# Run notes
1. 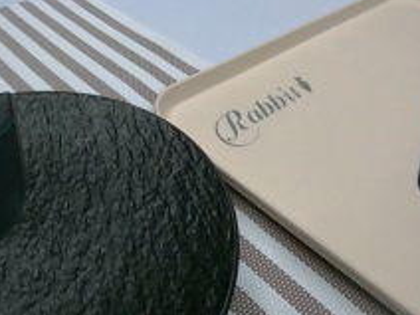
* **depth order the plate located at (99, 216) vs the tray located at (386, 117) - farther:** the tray
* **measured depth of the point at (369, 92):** 33 centimetres
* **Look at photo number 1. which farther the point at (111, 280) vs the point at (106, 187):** the point at (106, 187)
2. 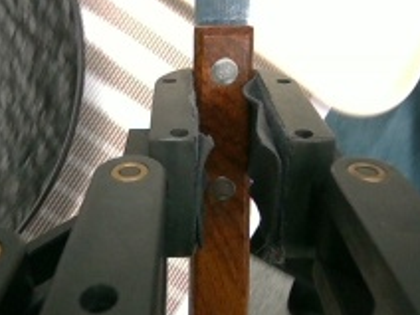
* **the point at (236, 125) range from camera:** 10 centimetres
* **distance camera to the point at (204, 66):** 10 centimetres
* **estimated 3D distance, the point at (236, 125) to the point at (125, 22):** 11 centimetres
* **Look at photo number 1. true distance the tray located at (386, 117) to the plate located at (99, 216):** 21 centimetres
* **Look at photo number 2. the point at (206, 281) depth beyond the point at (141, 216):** 4 centimetres
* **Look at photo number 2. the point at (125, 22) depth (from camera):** 19 centimetres
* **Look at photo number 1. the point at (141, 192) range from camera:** 23 centimetres
